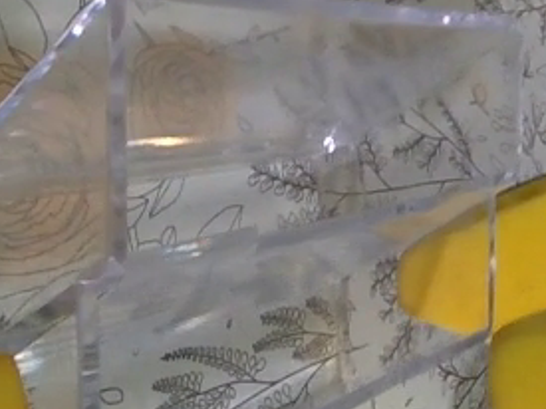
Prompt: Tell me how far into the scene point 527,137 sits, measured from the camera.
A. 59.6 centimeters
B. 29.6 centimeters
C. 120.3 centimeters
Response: B.

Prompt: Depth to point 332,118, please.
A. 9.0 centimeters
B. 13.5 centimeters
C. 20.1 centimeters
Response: C.

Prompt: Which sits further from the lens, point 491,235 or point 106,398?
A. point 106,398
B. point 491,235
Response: B.

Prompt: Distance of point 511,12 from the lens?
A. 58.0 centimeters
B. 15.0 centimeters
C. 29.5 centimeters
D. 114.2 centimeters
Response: C.

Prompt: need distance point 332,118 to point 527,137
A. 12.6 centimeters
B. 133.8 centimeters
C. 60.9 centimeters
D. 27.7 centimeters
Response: A.

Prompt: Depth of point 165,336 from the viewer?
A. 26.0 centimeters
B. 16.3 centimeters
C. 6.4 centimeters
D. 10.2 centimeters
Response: B.

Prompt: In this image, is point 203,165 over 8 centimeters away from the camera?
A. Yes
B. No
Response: A.

